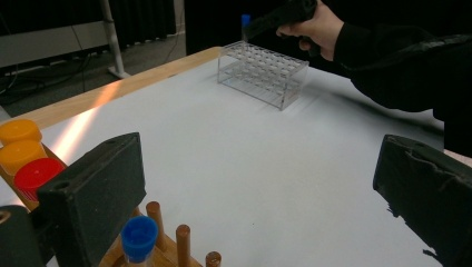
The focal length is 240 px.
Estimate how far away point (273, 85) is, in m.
0.487
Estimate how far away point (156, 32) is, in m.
2.467
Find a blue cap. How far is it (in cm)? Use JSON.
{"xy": [139, 229], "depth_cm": 15.5}
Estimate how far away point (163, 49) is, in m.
2.360
